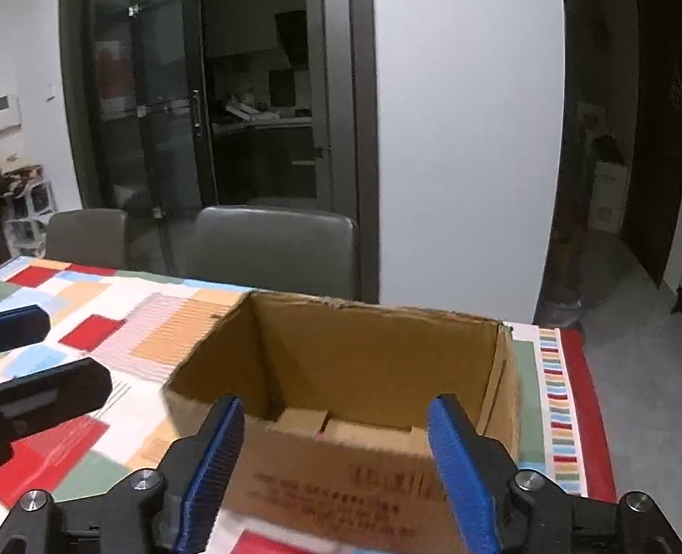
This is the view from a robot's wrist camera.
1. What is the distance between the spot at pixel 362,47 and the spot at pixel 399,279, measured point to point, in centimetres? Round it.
~84 centimetres.
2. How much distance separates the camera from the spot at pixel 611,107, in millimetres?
~2641 millimetres.
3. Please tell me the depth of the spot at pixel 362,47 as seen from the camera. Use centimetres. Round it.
~114 centimetres.
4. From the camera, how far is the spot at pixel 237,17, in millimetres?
~3140 millimetres.
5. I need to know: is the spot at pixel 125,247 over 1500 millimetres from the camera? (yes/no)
No.
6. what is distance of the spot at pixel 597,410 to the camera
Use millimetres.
~387 millimetres.
